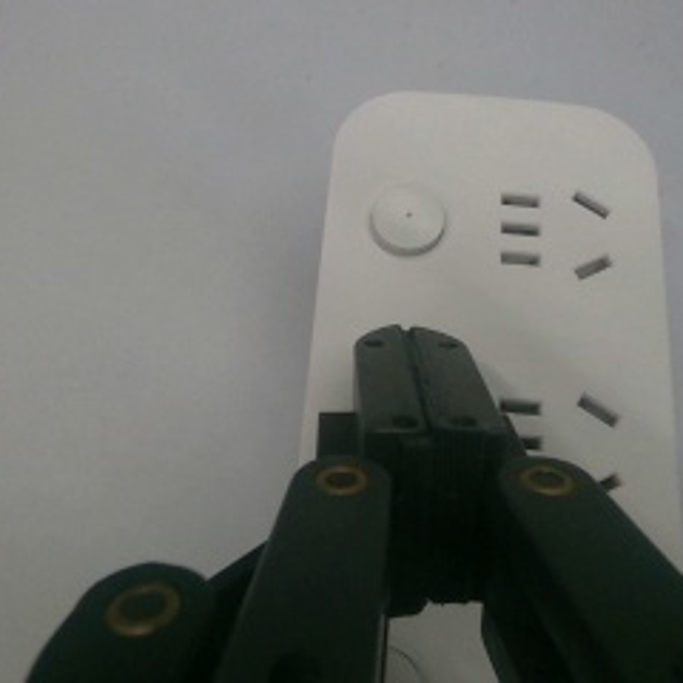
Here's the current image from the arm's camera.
### In the real world, how wide is the round button near (408, 220)?
1.4 centimeters

### How far into the scene is the white power strip near (527, 305), counting from the camera?
11.4 centimeters

